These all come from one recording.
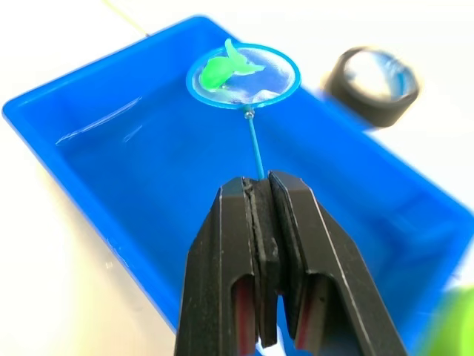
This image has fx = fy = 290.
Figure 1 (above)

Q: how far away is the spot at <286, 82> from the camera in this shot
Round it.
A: I'd say 19 centimetres.
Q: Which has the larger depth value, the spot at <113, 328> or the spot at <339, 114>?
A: the spot at <339, 114>
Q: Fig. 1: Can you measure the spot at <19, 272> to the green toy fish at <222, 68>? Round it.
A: The distance is about 20 centimetres.
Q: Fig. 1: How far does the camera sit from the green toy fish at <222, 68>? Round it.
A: 20 centimetres.
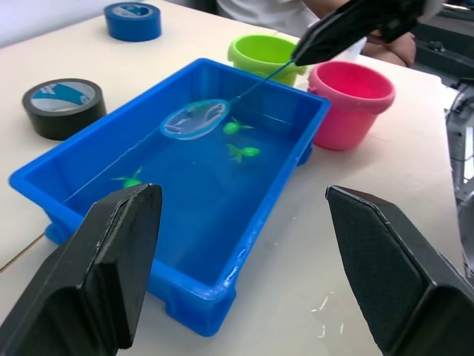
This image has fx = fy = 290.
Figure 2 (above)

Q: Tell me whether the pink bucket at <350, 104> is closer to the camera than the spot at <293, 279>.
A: no
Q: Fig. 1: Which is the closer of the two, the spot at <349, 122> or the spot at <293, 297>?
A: Pretty sure it's the spot at <293, 297>.
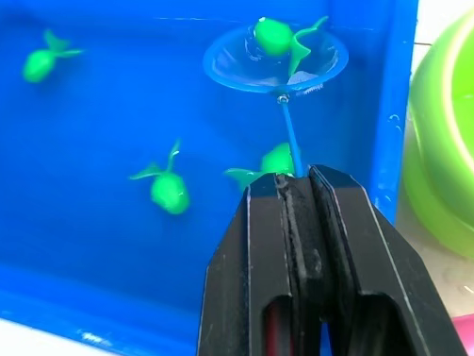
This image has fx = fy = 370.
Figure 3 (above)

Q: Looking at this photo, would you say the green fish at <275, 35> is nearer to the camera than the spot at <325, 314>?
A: no
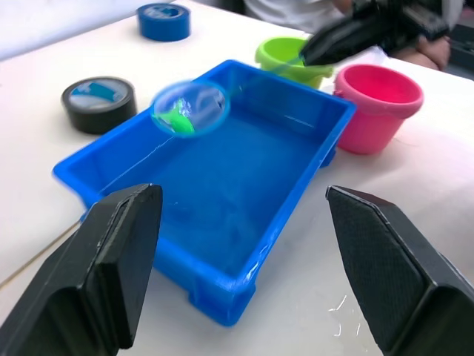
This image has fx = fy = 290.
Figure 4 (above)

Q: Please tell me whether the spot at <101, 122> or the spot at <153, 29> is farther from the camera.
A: Farther: the spot at <153, 29>
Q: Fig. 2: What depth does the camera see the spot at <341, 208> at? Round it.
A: Estimated at 9 centimetres.
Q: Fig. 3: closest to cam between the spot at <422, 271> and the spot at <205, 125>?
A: That would be the spot at <422, 271>.
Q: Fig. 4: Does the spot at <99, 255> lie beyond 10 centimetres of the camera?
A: no
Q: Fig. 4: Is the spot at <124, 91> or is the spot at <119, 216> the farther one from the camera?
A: The spot at <124, 91> lies farther out.
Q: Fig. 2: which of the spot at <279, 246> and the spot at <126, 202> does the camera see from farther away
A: The spot at <279, 246>, by depth.
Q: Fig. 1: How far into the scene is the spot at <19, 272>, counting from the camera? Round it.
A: Close to 20 centimetres.
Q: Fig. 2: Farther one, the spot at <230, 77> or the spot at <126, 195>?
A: The spot at <230, 77> is deeper.
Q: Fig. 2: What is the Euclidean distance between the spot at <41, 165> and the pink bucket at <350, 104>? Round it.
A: Somewhere around 30 centimetres.
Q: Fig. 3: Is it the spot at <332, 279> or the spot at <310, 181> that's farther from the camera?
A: The spot at <310, 181> sits farther back.
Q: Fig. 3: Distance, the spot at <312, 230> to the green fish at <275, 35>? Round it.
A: Somewhere around 15 centimetres.
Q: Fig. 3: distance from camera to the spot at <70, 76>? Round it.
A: Its depth is about 24 centimetres.
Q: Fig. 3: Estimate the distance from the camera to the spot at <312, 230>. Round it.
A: Somewhere near 7 centimetres.
